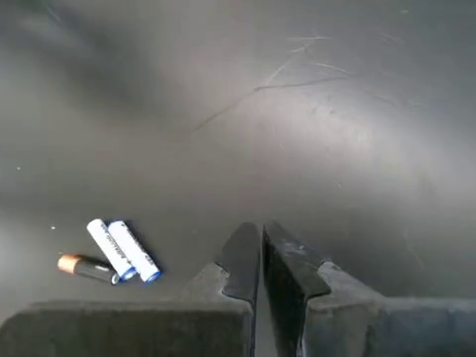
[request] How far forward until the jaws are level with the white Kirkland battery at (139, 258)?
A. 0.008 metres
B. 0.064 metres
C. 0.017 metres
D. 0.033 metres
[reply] B.
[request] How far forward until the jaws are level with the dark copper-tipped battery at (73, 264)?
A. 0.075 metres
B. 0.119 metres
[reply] A.
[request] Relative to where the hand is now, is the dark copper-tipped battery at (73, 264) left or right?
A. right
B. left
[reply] B.
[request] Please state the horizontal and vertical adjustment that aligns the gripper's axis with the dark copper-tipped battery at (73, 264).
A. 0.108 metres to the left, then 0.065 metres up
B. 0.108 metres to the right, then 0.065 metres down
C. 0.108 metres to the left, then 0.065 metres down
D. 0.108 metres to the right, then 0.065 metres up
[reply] C.
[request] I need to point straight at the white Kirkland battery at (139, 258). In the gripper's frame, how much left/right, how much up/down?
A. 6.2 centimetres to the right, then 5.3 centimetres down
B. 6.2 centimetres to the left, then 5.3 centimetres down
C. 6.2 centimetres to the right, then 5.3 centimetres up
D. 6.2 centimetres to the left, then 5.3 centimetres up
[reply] B.
